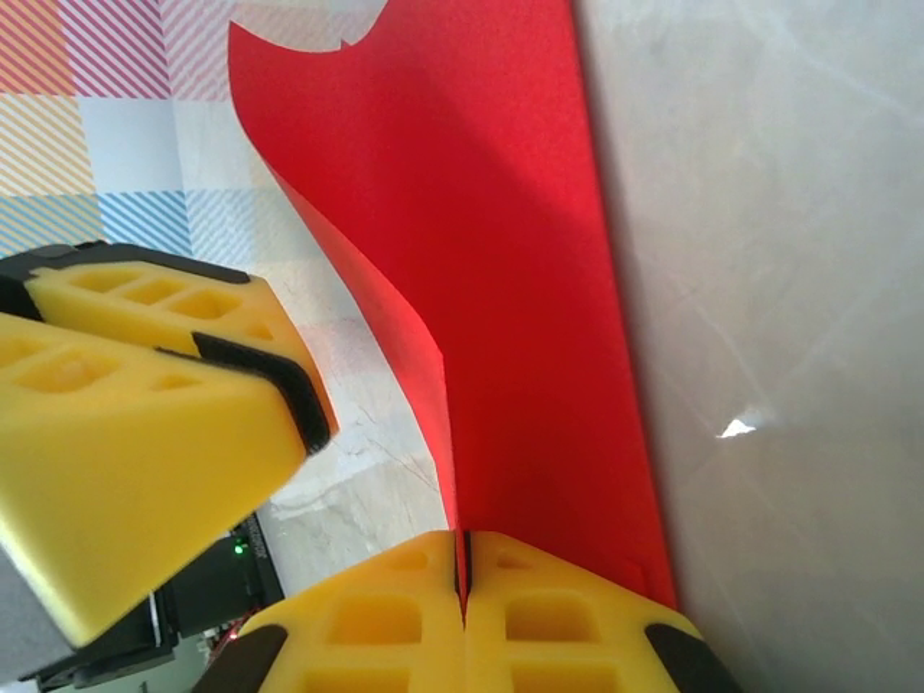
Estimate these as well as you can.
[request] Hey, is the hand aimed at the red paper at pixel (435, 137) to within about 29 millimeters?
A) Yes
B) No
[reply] B
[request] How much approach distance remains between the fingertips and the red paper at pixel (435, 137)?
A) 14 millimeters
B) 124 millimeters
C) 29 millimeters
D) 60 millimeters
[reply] C
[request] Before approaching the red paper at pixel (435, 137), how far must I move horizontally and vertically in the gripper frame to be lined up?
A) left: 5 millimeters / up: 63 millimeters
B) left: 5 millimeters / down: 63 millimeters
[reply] A
